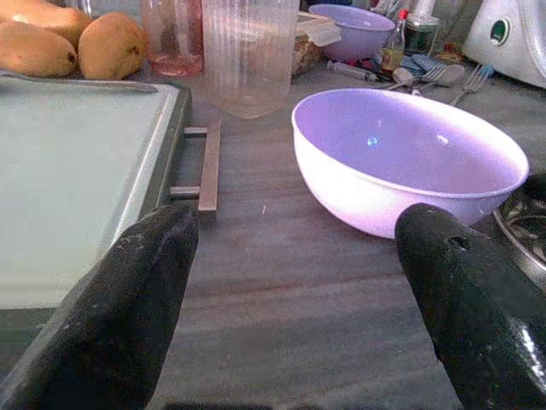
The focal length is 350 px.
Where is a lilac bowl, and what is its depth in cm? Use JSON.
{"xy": [378, 153], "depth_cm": 26.4}
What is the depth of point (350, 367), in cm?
14.8
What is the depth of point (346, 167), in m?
0.172
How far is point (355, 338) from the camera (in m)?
0.159
